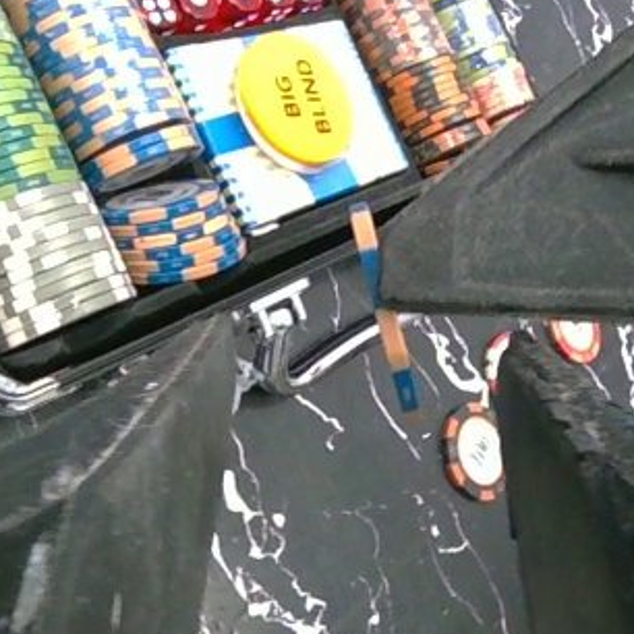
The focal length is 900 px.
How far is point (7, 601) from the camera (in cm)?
5.7
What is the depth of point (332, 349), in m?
0.33
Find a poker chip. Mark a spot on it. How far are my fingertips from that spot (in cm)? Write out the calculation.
Where the fingertips would meet: at (359, 350), depth ≈ 14.9 cm
Poker chip: at (471, 425), depth ≈ 37.1 cm
Forward = object depth − fingertip depth = 37.1 − 14.9 = 22.2 cm
Right of the fingertips ≈ 4.3 cm
Down from the fingertips ≈ 5.8 cm
Total distance = √(forward² + right² + down²) = √(22.2² + 4.3² + 5.8²) = 23.3 cm
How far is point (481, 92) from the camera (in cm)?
38.8
